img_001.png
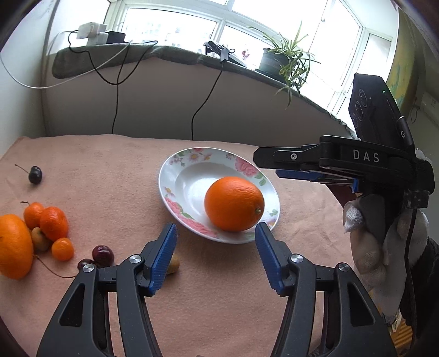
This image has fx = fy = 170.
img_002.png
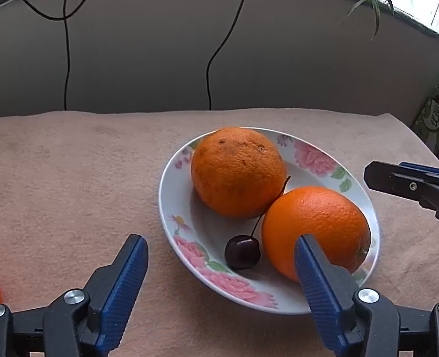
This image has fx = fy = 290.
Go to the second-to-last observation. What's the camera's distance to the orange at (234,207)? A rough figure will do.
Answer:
Estimated at 169 mm.
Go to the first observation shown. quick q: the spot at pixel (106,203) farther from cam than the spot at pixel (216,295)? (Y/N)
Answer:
Y.
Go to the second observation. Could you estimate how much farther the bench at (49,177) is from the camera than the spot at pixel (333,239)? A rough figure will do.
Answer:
The gap is 74 mm.
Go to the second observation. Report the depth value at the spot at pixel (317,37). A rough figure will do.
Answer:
460 mm from the camera.
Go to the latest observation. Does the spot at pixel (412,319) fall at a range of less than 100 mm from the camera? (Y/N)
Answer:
Y.
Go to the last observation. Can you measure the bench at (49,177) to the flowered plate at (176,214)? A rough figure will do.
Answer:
Roughly 126 mm in a straight line.
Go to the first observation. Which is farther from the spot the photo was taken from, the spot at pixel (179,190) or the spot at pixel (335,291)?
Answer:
The spot at pixel (179,190) is the farther one.
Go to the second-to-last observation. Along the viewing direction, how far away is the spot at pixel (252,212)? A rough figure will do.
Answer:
Roughly 171 mm from the viewpoint.
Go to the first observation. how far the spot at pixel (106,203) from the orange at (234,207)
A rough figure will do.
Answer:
Looks like 162 mm.
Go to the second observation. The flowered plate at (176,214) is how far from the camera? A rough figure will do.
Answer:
195 mm from the camera.
